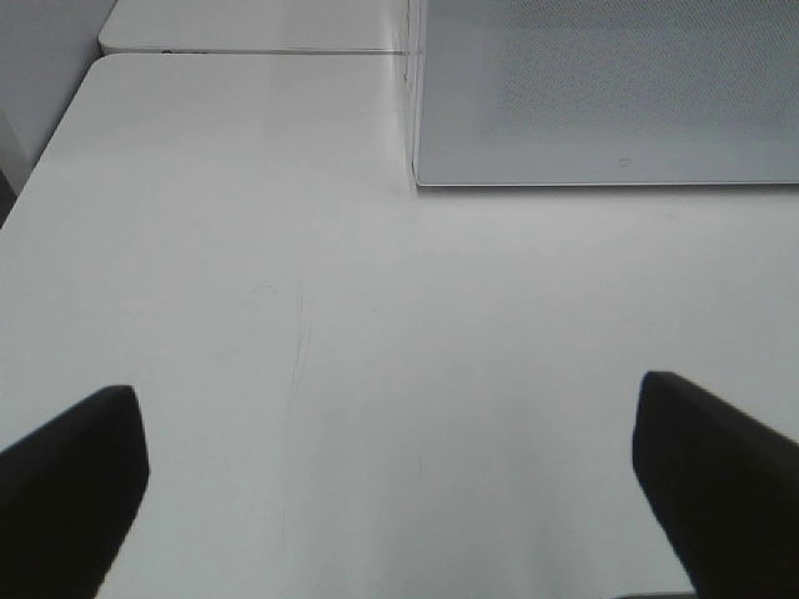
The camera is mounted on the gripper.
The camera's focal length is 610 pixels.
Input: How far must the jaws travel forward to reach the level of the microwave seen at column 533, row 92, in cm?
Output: 39
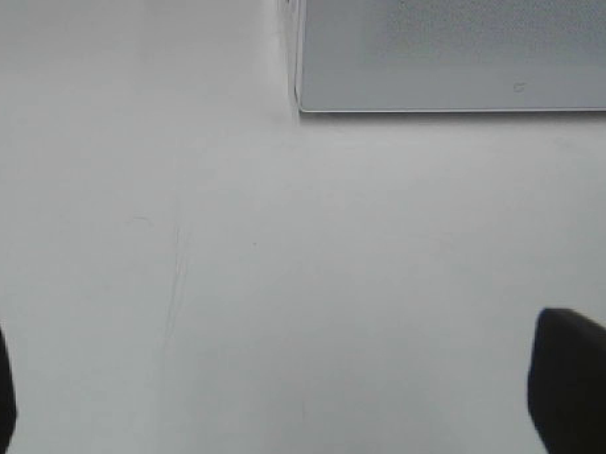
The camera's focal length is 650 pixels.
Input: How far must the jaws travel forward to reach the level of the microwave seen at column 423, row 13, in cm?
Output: 39
